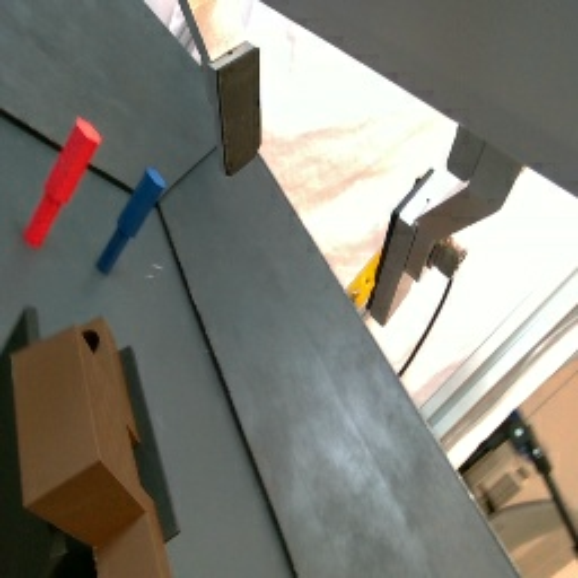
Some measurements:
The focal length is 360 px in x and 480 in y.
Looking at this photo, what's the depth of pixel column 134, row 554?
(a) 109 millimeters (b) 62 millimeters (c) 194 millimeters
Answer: c
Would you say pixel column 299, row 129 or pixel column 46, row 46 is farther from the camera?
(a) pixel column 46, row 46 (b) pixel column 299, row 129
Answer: b
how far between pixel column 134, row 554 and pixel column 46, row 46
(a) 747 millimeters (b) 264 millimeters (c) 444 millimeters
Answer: c
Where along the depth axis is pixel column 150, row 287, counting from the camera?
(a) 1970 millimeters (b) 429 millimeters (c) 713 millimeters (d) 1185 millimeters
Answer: b
